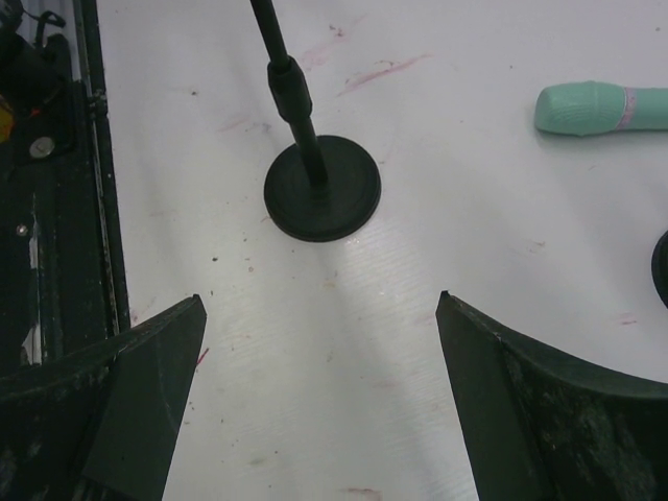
3D dist the point at (268, 403) to the point at (159, 308): 13 centimetres
proximity winner the point at (159, 308) vs the point at (580, 17): The point at (159, 308)
depth order the point at (268, 403) vs the point at (38, 236) - farther: The point at (38, 236)
distance camera to the point at (400, 453): 29 centimetres
range to the point at (449, 207): 36 centimetres
